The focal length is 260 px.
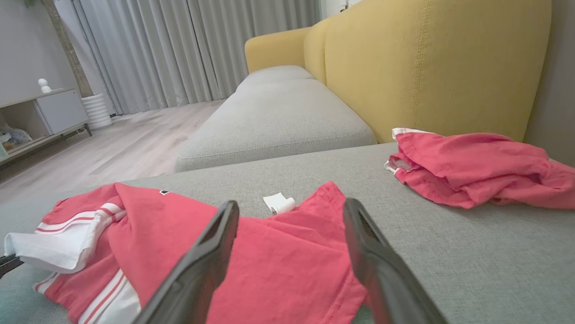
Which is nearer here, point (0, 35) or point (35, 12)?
point (0, 35)

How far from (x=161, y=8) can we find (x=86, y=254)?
3853 millimetres

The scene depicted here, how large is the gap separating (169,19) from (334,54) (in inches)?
114.58

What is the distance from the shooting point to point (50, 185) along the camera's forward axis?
62.67 inches

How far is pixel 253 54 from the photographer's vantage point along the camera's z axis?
2.89 m

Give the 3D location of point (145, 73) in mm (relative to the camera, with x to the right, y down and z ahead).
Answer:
(-1878, -1161, 3559)

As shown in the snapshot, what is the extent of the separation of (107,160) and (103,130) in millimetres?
1282

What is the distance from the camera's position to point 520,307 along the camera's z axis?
0.17m

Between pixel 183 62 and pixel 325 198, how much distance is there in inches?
147.92

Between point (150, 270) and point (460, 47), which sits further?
point (460, 47)

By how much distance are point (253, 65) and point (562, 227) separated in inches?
116.92

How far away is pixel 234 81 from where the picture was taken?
3.63 m

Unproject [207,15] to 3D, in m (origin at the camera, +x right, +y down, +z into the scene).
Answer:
(-0.975, -1.775, 3.338)

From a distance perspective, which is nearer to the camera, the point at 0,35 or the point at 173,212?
the point at 173,212

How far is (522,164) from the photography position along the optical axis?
9.99 inches

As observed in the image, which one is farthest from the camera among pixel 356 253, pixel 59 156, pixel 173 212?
pixel 59 156

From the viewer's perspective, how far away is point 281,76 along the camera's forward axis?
1906 mm

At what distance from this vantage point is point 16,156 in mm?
1891

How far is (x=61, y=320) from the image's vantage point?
20.6cm

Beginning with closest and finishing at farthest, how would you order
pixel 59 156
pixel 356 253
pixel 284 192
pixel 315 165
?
pixel 356 253 → pixel 284 192 → pixel 315 165 → pixel 59 156

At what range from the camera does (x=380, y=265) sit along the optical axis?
0.07 metres

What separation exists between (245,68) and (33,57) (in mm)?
2203

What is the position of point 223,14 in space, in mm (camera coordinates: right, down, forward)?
(-772, -1785, 3338)
